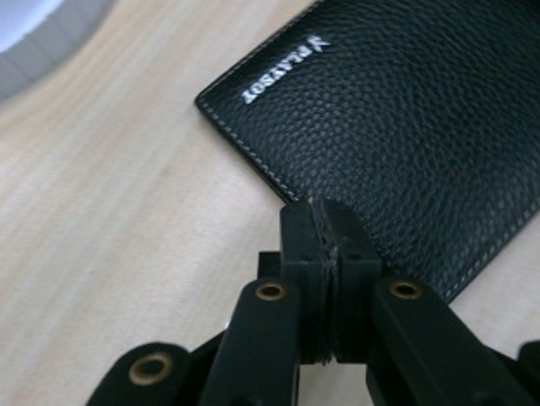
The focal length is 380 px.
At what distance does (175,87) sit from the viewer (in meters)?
0.135

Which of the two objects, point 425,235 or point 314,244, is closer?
point 314,244

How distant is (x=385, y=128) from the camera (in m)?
0.114

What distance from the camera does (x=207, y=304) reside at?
4.39 inches

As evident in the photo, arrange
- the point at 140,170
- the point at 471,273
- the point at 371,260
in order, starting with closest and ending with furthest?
1. the point at 371,260
2. the point at 471,273
3. the point at 140,170

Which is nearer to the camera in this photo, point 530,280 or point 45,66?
point 530,280

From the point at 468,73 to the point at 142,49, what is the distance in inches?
4.50

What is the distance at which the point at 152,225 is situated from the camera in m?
0.119

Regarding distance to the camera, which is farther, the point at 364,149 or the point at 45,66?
the point at 45,66

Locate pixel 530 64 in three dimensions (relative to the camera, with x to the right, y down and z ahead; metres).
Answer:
(0.085, -0.045, 0.118)

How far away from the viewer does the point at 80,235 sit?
119 millimetres

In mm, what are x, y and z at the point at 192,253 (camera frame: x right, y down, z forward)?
(-24, 15, 116)

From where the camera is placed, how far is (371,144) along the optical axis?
0.372ft

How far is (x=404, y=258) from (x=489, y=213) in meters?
0.029

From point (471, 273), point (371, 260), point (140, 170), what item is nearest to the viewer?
point (371, 260)

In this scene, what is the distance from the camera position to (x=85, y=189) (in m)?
0.124

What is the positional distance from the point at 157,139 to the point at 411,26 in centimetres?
9.3

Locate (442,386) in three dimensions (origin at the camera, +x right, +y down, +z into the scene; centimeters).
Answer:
(2.2, 2.4, 4.7)

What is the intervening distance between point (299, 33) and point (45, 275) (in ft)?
0.364

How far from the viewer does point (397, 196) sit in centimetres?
10.9

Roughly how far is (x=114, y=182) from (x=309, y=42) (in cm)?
7.9

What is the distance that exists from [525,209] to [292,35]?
0.297 ft

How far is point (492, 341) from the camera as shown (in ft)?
0.347
